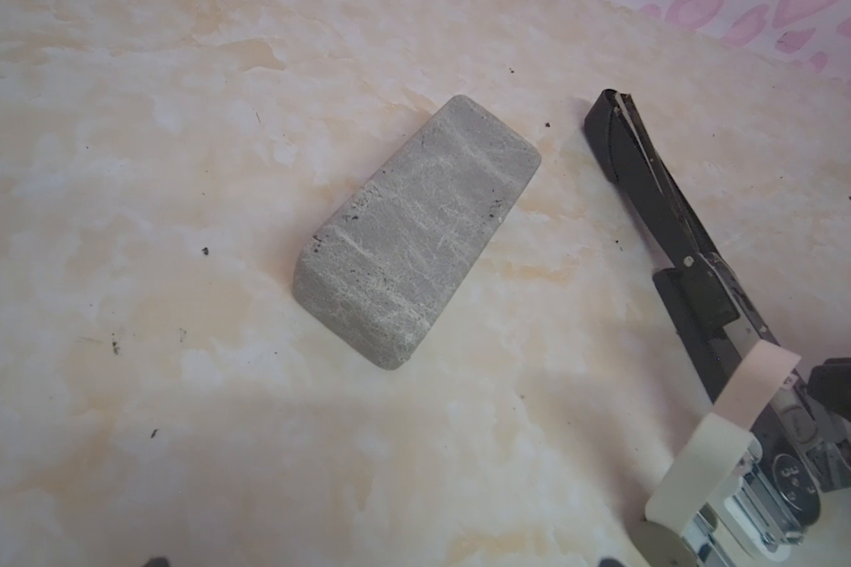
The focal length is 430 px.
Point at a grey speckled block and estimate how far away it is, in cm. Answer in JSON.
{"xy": [384, 264], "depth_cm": 19.4}
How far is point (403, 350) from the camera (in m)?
0.188
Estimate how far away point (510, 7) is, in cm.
39.3
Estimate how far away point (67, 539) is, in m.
0.153
